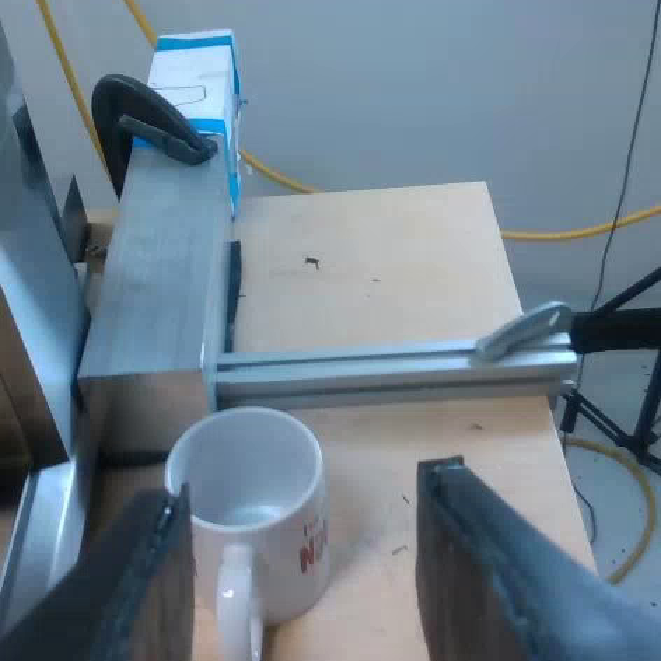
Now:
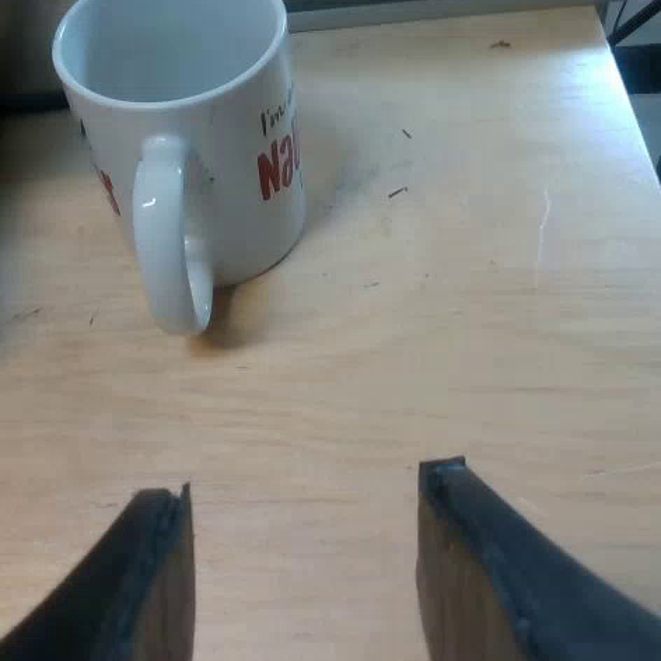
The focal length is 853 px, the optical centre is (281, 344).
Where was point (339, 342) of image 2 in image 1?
out of view
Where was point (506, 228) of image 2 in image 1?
hidden
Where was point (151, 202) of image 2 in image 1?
[229, 593]
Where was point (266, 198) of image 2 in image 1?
[304, 571]
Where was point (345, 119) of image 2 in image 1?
[359, 483]
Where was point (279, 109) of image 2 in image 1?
[315, 518]
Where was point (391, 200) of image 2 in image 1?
[394, 557]
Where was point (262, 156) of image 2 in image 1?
[303, 548]
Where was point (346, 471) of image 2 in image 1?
out of view
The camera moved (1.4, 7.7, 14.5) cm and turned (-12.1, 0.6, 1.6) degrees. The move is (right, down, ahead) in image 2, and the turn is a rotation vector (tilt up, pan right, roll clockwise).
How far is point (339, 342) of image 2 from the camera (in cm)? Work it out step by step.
Same point in image 1: out of view, so can't triangulate
Depth by eye ≈ 32.9 cm
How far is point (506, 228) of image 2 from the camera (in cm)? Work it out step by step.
Same point in image 1: hidden, so can't triangulate
Depth by eye ≈ 35.4 cm
